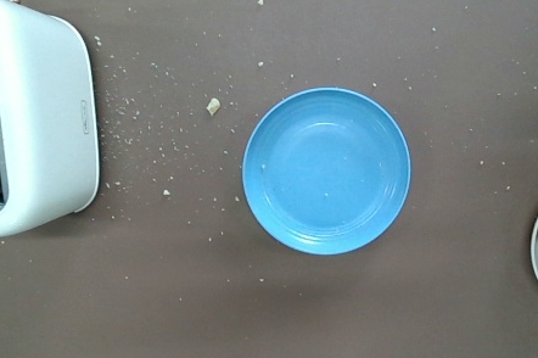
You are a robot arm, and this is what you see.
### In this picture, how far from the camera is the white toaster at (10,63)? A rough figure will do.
Around 41 cm.

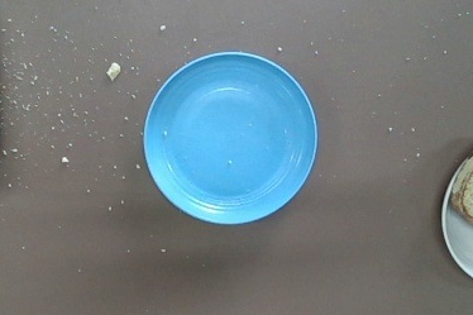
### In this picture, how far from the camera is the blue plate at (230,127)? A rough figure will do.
Around 58 cm.

